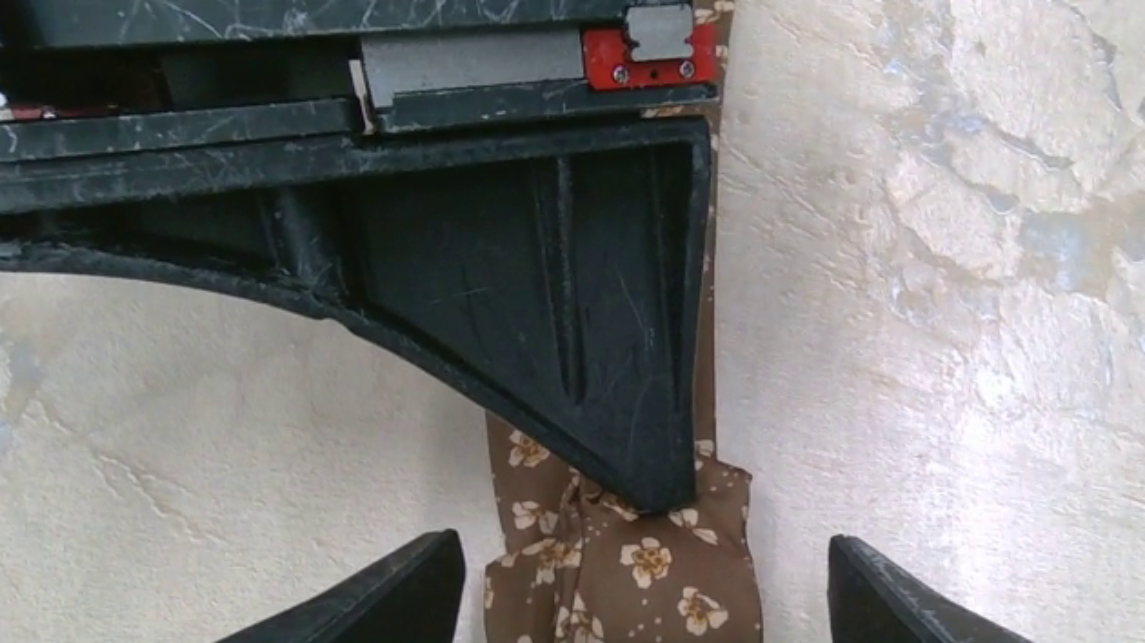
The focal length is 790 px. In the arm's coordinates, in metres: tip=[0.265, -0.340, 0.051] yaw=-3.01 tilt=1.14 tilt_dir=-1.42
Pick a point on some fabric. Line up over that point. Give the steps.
Fabric: at (620, 589)
Where the gripper would land: (644, 559)
Gap right in the image ≈ -0.004 m
Gap up in the image ≈ -0.007 m
Image right, in the arm's axes = (cos(yaw), sin(yaw)) = (cos(-3.01), sin(-3.01)) = (-0.991, -0.131)
Image up, in the arm's axes = (-sin(yaw), cos(yaw)) = (0.131, -0.991)
Move = gap right * image right + gap up * image up = -0.004 * (-0.991, -0.131) + (-0.007) * (0.131, -0.991) = (0.003, 0.007) m
Goal = tip + move = (0.265, -0.340) + (0.003, 0.007) = (0.268, -0.333) m
Length of the move = sqrt(0.003^2 + 0.007^2) = 0.008 m
Lined up to begin with (within 0.02 m)? 0.008 < 0.02, so yes
